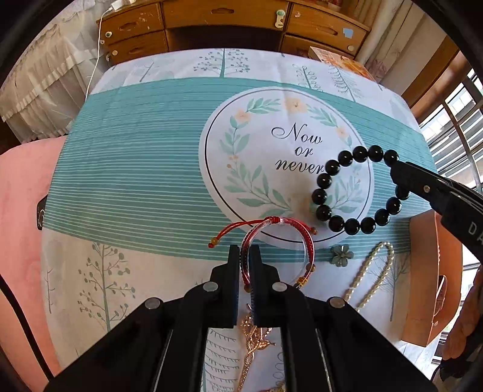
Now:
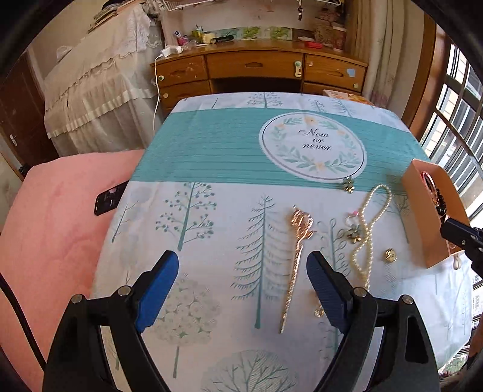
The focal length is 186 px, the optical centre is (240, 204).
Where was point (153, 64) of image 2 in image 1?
[99, 21]
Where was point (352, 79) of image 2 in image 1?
[348, 40]
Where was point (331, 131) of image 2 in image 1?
[326, 130]
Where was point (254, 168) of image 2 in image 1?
[185, 221]
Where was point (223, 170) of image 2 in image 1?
[137, 224]
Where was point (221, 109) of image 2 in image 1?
[152, 83]
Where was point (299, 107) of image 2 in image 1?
[277, 77]
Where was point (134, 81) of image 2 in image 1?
[79, 43]
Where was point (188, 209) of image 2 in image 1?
[104, 291]
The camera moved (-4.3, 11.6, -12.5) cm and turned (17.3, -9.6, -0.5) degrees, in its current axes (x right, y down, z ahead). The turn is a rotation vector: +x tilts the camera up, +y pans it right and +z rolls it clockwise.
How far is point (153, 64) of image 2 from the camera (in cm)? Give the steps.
In image 1: (99, 21)
Lens distortion: too large to triangulate
Depth by eye ≈ 74.1 cm
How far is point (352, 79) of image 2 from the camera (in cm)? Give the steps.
In image 1: (348, 40)
Lens distortion: too large to triangulate
Depth by eye ≈ 65.9 cm
